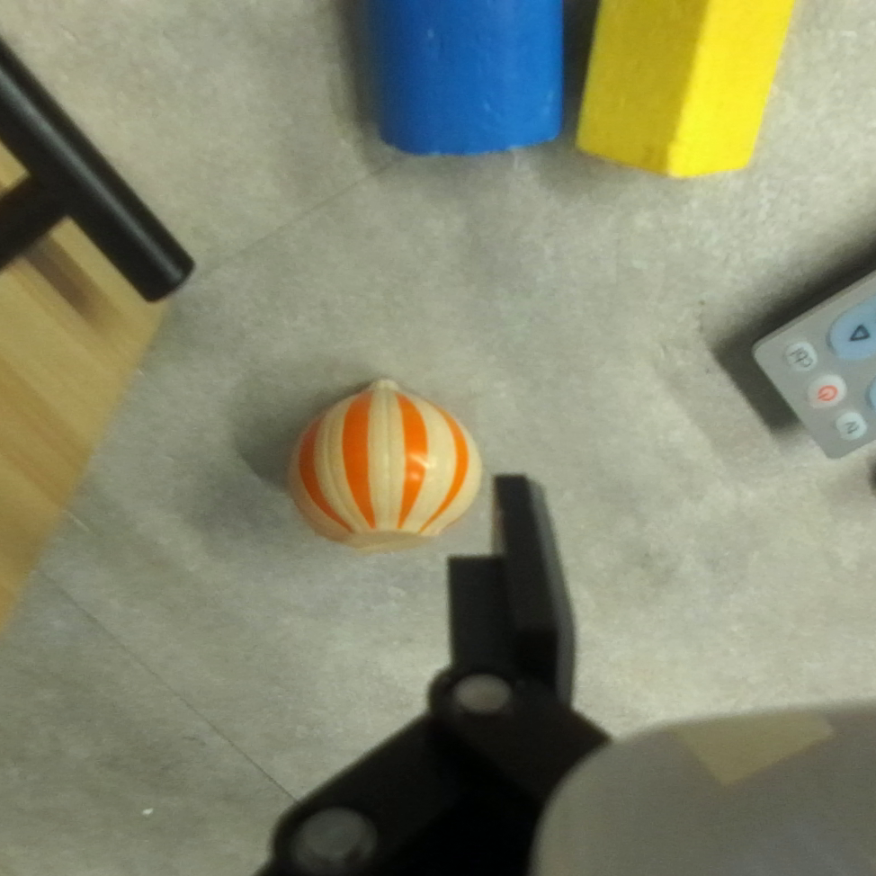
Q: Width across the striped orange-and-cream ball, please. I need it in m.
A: The physical width of the striped orange-and-cream ball comes out to 0.049 meters.
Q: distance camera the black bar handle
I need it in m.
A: The black bar handle appears at a camera distance of 0.170 meters.
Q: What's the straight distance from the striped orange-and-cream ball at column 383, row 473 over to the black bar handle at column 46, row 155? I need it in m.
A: The striped orange-and-cream ball and the black bar handle sit about 0.114 meters from each other.
